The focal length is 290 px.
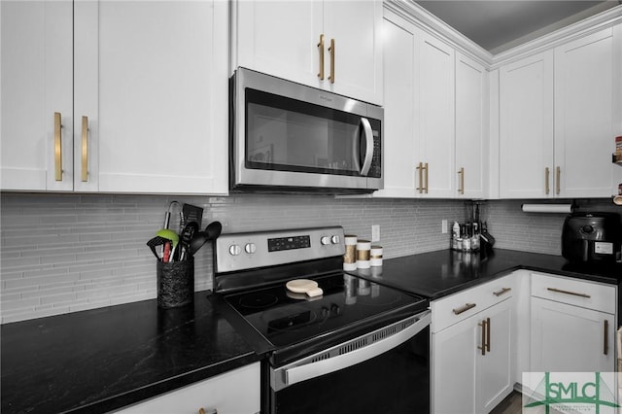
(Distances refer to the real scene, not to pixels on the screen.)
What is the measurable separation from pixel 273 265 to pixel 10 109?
1.04 m

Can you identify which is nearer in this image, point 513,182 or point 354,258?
point 354,258

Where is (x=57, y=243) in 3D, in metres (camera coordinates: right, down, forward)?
(-0.89, 0.13, 1.04)

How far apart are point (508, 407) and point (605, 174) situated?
154cm

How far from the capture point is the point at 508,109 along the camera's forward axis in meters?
2.20

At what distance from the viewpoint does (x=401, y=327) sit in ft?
3.73

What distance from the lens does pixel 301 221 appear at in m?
1.62

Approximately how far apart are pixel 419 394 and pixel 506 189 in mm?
1700

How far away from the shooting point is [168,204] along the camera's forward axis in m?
1.24

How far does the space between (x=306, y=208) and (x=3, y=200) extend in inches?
46.8

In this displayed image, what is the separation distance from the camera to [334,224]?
176 centimetres

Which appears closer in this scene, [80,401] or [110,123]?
[80,401]

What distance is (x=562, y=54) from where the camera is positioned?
193 centimetres

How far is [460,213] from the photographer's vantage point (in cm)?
254

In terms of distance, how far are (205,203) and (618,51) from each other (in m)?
2.48

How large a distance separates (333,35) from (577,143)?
1725 mm

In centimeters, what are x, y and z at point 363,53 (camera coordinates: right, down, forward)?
(26, -75, 143)

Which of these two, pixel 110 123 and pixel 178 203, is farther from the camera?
pixel 178 203

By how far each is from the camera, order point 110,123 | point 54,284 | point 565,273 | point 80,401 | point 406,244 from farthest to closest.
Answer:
point 406,244 > point 565,273 > point 54,284 > point 110,123 > point 80,401

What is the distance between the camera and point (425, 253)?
226 cm

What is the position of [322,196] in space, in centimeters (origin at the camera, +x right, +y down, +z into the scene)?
(6, -6, 170)

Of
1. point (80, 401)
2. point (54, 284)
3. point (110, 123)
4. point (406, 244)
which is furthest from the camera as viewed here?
point (406, 244)

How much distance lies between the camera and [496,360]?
1.68 m
